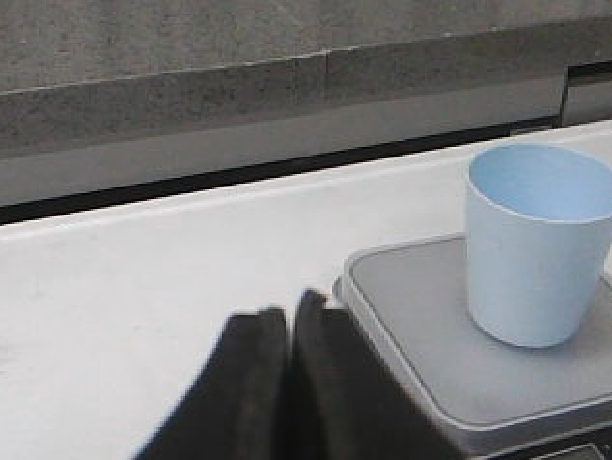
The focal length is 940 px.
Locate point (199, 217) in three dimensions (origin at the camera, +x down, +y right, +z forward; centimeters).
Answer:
(-0.9, -7.3, 64.6)

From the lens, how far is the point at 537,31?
0.711m

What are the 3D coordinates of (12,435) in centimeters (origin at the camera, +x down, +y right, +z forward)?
(10.1, -14.5, 47.6)

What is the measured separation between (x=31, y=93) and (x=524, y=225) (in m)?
0.324

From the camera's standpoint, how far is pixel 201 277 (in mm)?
588

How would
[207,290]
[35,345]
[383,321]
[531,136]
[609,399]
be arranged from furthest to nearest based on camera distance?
[531,136]
[207,290]
[35,345]
[383,321]
[609,399]

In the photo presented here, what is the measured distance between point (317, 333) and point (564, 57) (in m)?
0.666

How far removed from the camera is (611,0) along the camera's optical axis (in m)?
0.752

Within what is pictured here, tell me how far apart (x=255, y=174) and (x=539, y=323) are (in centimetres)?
28.6

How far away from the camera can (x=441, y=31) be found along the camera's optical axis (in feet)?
2.253

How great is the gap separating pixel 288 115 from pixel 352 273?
0.181 meters

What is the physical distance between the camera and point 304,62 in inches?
25.46

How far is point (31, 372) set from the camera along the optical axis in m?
0.515

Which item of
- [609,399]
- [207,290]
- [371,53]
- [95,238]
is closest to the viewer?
[609,399]

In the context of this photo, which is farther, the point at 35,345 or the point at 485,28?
the point at 485,28

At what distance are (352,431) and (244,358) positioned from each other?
0.073ft

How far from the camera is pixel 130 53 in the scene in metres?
0.642

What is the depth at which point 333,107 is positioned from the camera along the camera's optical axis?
2.245 feet

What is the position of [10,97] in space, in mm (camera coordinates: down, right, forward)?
(-83, -185, 585)

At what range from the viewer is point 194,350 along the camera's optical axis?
532mm

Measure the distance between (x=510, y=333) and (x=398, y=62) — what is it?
264mm

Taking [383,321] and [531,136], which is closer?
[383,321]

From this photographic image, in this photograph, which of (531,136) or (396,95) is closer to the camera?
(396,95)
